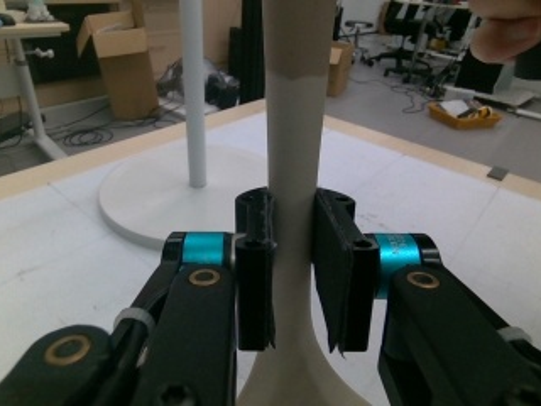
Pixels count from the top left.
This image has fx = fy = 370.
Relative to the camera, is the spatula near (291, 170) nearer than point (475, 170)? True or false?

True.

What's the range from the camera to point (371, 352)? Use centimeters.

Roughly 25.5 centimeters.

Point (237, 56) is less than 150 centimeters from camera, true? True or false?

False.

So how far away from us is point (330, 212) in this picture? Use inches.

Roughly 3.5 inches.

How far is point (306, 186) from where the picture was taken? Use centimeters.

Roughly 9.5 centimeters.

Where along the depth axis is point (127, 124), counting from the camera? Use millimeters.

Roughly 2261 millimeters.

